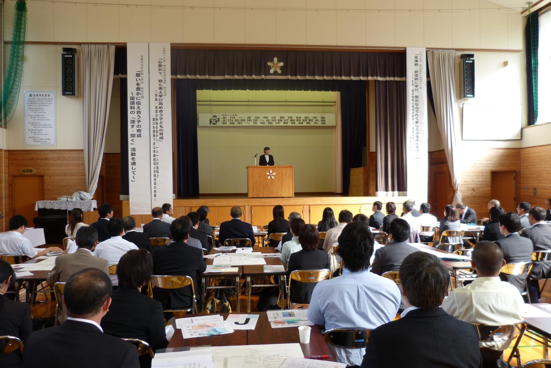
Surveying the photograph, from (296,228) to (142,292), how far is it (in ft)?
5.19

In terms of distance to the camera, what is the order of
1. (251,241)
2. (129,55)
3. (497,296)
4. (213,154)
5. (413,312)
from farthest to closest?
1. (213,154)
2. (129,55)
3. (251,241)
4. (497,296)
5. (413,312)

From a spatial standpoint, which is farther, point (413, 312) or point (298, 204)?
point (298, 204)

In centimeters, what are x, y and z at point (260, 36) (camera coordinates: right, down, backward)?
(-37, -354, -955)

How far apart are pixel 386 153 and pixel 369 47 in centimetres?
267

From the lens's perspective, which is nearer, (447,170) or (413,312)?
(413,312)

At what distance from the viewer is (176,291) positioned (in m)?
3.30

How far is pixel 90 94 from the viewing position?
9430mm

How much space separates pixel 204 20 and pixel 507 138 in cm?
818

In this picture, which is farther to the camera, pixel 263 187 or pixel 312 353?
pixel 263 187

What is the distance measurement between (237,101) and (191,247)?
441 inches

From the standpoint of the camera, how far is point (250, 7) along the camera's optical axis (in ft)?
31.3

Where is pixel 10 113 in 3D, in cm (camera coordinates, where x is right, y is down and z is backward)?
(-625, -167, -938)

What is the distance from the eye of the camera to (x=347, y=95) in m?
13.5

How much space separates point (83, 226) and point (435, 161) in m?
10.2

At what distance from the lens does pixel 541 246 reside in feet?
15.1

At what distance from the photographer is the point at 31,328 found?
210 cm

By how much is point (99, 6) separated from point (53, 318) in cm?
796

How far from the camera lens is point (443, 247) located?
515 centimetres

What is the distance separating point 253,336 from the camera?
1984mm

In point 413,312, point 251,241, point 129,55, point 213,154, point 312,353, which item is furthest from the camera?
point 213,154

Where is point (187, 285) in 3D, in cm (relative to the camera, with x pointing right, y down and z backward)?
(-73, 85, -332)

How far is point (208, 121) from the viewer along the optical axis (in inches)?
553
